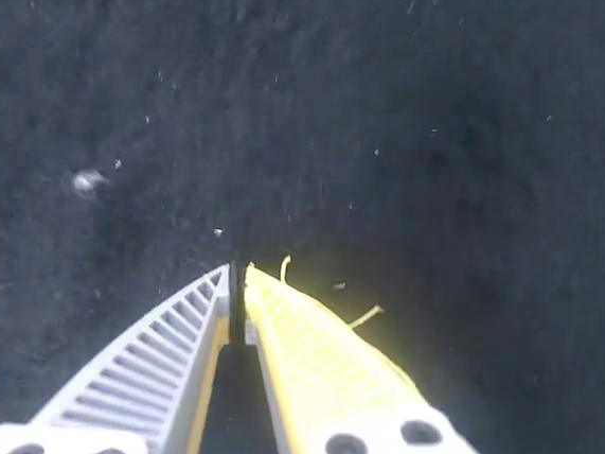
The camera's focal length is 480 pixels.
Looking at point <142, 419> and point <338, 69>, what sits nearer the lens is point <142, 419>.
The Euclidean distance from point <120, 16> to point <360, 146> measures 8.5 centimetres.
Seen from the camera, point <568, 110> lies further off than point <365, 358> by about 7.0 centimetres.
The camera sees point <545, 162> at a depth of 16.1 centimetres.
In camera coordinates, point <360, 146> has a depth of 15.2 centimetres.
